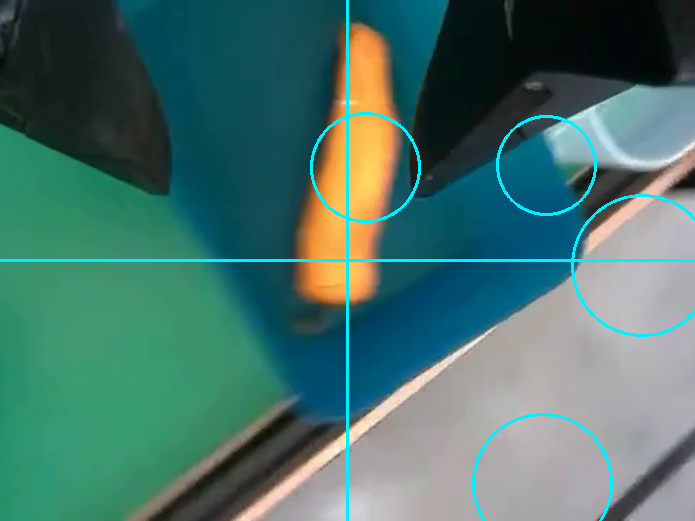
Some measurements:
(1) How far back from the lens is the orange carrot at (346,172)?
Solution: About 20.6 centimeters.
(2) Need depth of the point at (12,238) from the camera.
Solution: About 20.3 centimeters.
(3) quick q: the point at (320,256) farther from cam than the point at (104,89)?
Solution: Yes.
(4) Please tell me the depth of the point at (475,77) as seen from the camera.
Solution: About 6.7 centimeters.
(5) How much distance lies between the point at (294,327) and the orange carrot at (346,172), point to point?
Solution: About 8.5 centimeters.
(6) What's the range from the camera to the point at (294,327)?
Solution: About 24.0 centimeters.
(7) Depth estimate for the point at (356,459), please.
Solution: About 120.3 centimeters.
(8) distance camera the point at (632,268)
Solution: About 136.2 centimeters.
